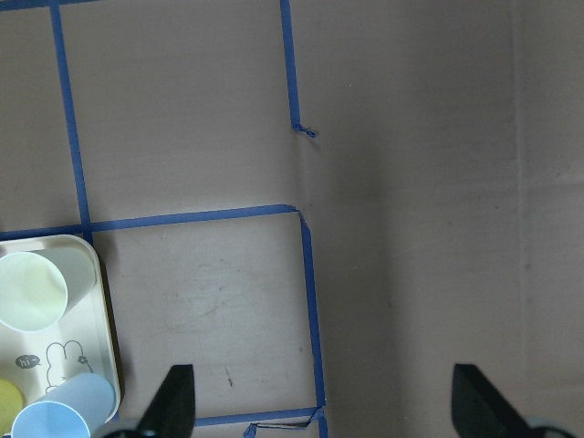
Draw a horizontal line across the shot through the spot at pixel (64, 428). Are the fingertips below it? no
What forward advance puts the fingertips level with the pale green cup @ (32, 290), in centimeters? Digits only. 29.5
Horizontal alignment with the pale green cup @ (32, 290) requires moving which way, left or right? left
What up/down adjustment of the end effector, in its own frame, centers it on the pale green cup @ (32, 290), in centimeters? down by 5.3
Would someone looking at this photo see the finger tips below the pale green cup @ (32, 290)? yes
